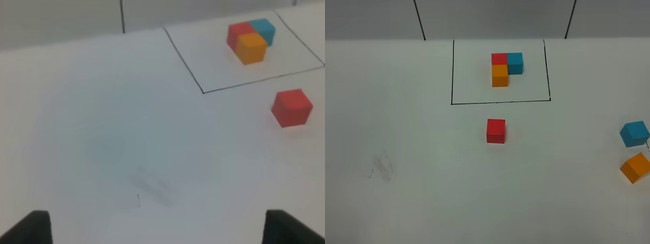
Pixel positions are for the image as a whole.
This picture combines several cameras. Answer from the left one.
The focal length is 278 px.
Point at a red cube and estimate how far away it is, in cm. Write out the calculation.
Location: (291, 107)
Edge pixels: (289, 90), (295, 125)
Apparent size = √((295 − 289)² + (125 − 90)²) = 36 px
Real size ≈ 5.7 cm
Depth = focal length × real size ÷ apparent size = 278 × 5.7 ÷ 36 = 44.0 cm
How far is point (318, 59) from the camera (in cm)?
55.3
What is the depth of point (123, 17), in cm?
62.5
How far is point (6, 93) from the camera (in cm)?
54.8
